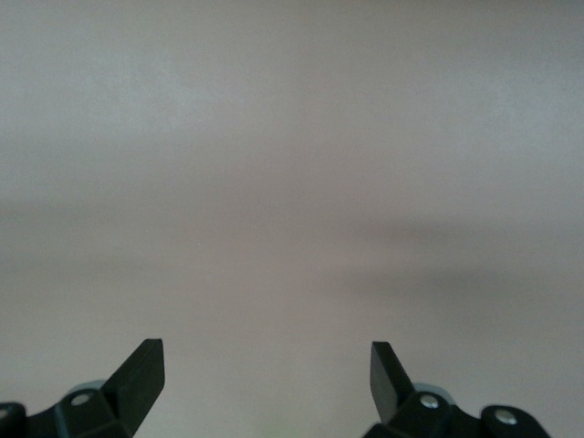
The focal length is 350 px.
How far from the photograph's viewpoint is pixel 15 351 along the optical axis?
0.612m

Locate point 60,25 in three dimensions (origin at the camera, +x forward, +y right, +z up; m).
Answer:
(0.496, -0.331, 0.277)

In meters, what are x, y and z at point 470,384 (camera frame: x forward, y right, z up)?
(0.609, 0.306, -0.286)

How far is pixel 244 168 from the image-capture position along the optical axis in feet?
1.756

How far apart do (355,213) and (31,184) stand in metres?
0.508

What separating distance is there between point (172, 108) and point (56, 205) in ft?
0.808

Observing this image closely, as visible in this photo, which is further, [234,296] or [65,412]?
[234,296]

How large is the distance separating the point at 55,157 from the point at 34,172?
0.140 feet

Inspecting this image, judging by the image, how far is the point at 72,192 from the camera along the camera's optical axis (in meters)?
0.548

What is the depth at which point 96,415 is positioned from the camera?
99mm

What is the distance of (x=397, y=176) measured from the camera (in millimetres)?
534

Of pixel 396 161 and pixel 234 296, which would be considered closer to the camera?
pixel 396 161

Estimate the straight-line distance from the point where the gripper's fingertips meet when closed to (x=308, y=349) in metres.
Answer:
0.466

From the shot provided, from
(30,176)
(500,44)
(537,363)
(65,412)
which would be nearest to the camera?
(65,412)

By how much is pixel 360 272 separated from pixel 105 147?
44.0 cm

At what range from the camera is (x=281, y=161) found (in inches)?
20.96

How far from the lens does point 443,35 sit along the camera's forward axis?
0.490 m

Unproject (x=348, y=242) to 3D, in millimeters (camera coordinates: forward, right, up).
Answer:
(558, 85, -34)

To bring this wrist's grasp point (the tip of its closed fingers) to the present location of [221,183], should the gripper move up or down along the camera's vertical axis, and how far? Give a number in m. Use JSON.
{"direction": "up", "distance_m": 0.116}

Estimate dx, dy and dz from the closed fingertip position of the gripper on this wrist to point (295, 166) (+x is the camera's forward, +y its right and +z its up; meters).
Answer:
(0.370, 0.012, 0.141)

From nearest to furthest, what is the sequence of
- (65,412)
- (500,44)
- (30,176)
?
(65,412)
(500,44)
(30,176)

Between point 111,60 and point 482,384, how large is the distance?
2.595ft

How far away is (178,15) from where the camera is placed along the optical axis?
1.609 feet

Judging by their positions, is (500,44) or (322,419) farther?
(322,419)

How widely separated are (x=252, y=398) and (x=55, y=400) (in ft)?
1.173

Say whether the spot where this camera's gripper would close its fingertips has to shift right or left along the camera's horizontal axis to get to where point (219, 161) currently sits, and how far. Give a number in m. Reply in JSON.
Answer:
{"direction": "left", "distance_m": 0.102}

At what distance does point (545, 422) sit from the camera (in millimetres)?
620
